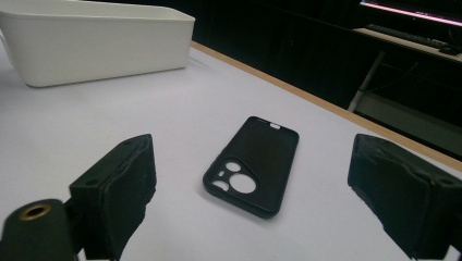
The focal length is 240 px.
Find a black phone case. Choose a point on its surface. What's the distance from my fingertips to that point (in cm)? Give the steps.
Where the fingertips would meet: pixel (249, 144), depth ≈ 11.2 cm
Black phone case: pixel (260, 149), depth ≈ 30.0 cm
Forward = object depth − fingertip depth = 30.0 − 11.2 = 18.8 cm
Right of the fingertips ≈ 3.0 cm
Down from the fingertips ≈ 1.8 cm
Distance = √(forward² + right² + down²) = √(18.8² + 3.0² + 1.8²) = 19.1 cm
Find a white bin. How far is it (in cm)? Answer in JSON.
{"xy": [75, 40], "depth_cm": 31.1}
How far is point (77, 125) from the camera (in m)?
0.27
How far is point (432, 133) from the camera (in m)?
1.42
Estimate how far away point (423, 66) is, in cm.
147.7
